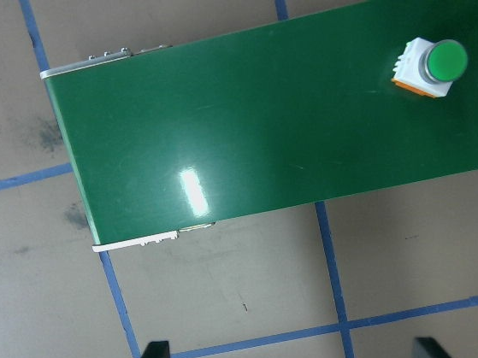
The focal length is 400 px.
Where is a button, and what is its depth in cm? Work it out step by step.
Position in the image: (433, 67)
Edges: (429, 52), (465, 69)
Apparent size = √((465 − 429)² + (69 − 52)²) = 40 px
Physical size ≈ 2.9 cm
Distance from the camera = focal length × physical size / apparent size = 400 × 2.9 / 40 = 29.0 cm
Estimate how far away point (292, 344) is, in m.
0.446
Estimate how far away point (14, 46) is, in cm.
39.3
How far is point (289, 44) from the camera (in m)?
0.319
